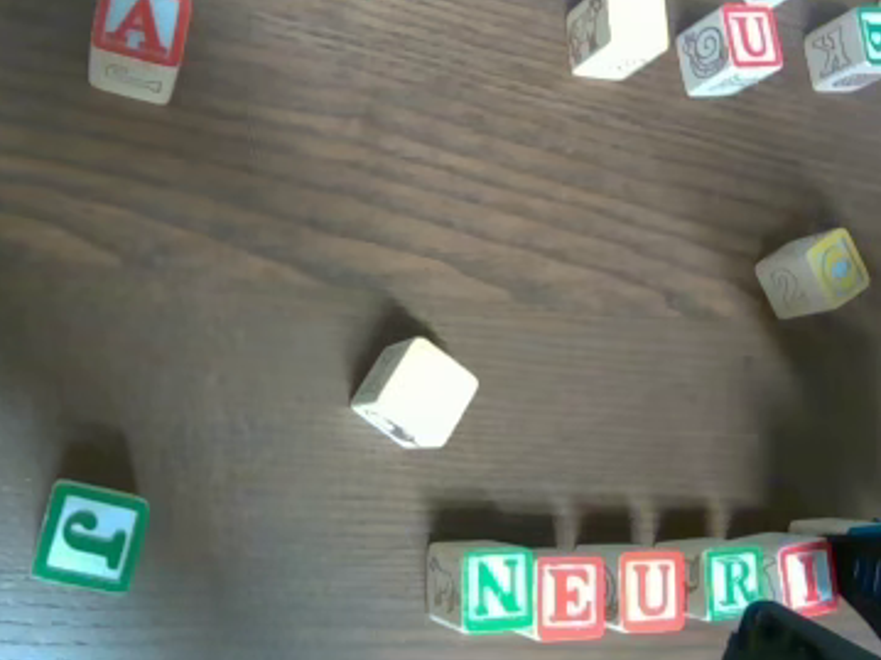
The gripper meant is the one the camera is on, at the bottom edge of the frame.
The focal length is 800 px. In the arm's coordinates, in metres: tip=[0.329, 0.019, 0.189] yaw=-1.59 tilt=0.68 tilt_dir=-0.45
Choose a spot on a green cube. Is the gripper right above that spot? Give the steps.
Green cube: at (94, 523)
Going straight down, the gripper lands at: (145, 539)
Gap right in the picture ≈ -0.019 m
Gap up in the picture ≈ 0.007 m
Picture right, in the arm's axes = (cos(yaw), sin(yaw)) = (cos(-1.59), sin(-1.59)) = (-0.019, -1.000)
Picture up, in the arm's axes = (-sin(yaw), cos(yaw)) = (1.000, -0.019)
Move = gap right × picture right + gap up × picture up = -0.019 × (-0.019, -1.000) + 0.007 × (1.000, -0.019) = (0.007, 0.019) m
Goal = tip + move = (0.329, 0.019) + (0.007, 0.019) = (0.336, 0.038) m
Length of the move = √(0.007² + 0.019²) = 0.02025 m
Lined up (within 0.02 m)? 0.02025 ≥ 0.02, so no
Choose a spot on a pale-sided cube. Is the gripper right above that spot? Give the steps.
Pale-sided cube: at (617, 23)
Going straight down, the gripper lands at: (145, 539)
Gap right in the picture ≈ 0.180 m
Gap up in the picture ≈ 0.213 m
Picture right, in the arm's axes = (cos(yaw), sin(yaw)) = (cos(-1.59), sin(-1.59)) = (-0.019, -1.000)
Picture up, in the arm's axes = (-sin(yaw), cos(yaw)) = (1.000, -0.019)
Move = gap right × picture right + gap up × picture up = 0.180 × (-0.019, -1.000) + 0.213 × (1.000, -0.019) = (0.210, -0.184) m
Goal = tip + move = (0.329, 0.019) + (0.210, -0.184) = (0.539, -0.165) m
Length of the move = √(0.210² + (-0.184)²) = 0.279 m
Lined up (within 0.02 m)? 0.279 ≥ 0.02, so no
